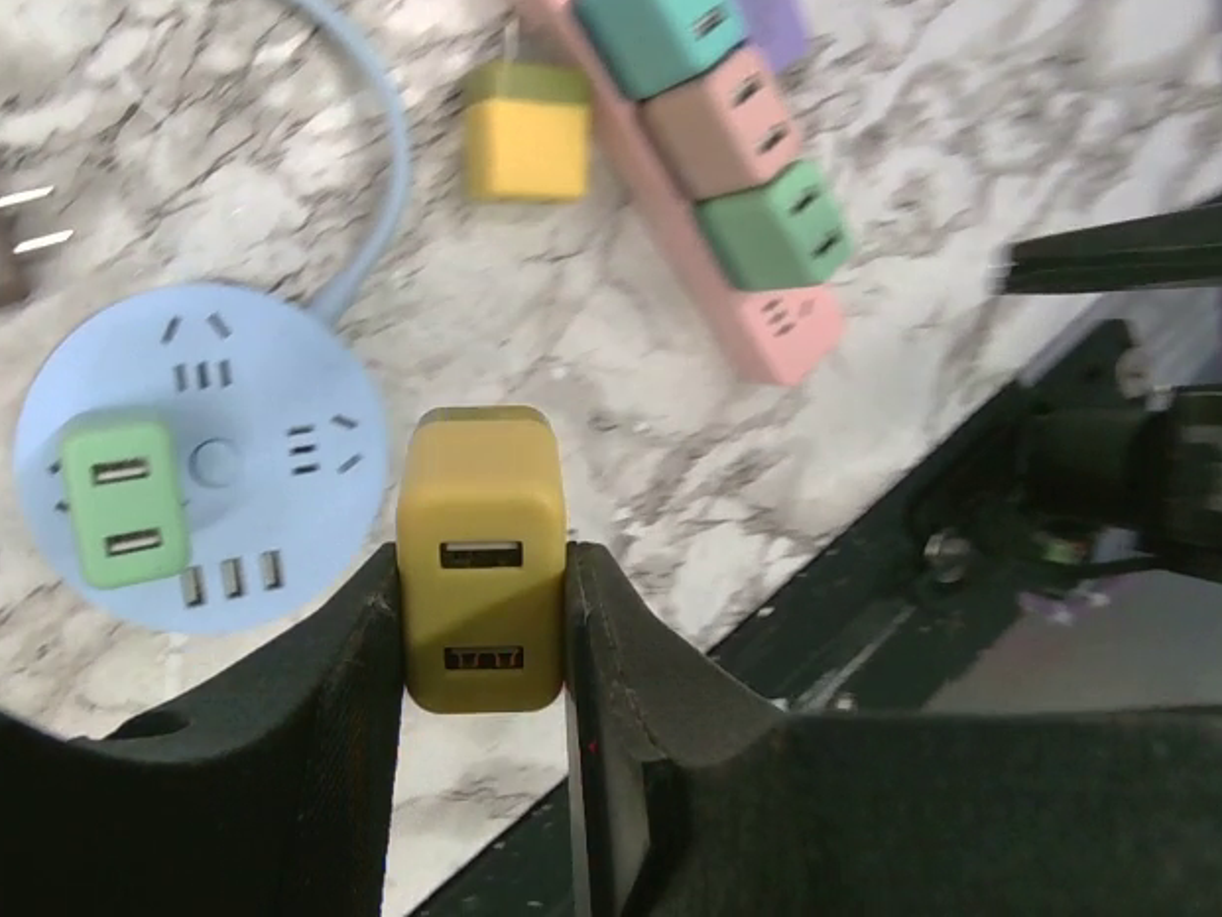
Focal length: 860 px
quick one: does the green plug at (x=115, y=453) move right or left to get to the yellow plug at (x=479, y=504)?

Right

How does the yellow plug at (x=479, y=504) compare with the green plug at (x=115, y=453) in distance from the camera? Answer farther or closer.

Closer

